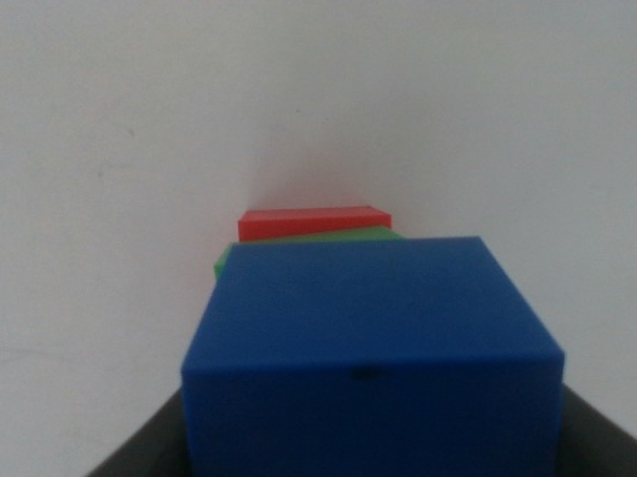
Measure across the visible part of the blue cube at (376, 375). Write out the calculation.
Real size ≈ 6.3 cm
Edge pixels: (183, 375), (560, 375)
Apparent size = 560 − 183 = 377 px
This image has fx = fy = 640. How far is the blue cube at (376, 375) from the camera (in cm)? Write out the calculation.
Distance = focal length × real size ÷ apparent size = 640 × 6.3 ÷ 377 = 10.7 cm
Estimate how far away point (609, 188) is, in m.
0.268
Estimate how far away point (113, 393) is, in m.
0.255
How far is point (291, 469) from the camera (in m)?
0.106
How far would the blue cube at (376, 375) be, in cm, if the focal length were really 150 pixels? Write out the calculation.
Distance = focal length × real size ÷ apparent size = 150 × 6.3 ÷ 377 = 2.5 cm
